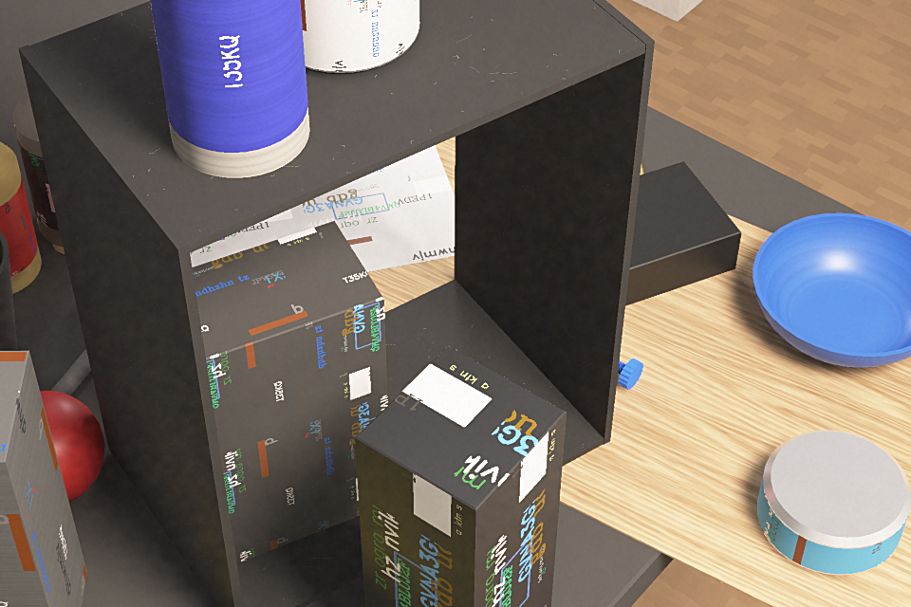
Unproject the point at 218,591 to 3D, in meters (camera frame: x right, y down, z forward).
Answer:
(-0.131, 0.159, 0.952)

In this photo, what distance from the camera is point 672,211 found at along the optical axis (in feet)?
3.766

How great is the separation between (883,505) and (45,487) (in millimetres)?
465

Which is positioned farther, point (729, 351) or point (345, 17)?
point (729, 351)

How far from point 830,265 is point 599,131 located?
1.010ft

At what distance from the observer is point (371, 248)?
1.173m

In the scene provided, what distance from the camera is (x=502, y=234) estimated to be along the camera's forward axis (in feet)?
3.466

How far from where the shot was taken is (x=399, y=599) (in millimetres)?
883

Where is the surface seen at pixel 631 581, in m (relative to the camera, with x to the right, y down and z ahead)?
(0.101, 0.160, 0.991)

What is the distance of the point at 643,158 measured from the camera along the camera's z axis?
124.0cm

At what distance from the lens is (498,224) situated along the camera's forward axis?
105.5cm

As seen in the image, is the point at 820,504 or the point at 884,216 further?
the point at 884,216

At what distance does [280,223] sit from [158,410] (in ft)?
1.045

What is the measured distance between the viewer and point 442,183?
3.997 feet

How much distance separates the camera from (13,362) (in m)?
0.847

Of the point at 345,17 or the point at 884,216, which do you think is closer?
the point at 345,17

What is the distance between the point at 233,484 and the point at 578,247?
0.234m

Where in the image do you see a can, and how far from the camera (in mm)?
[833, 502], 984 mm
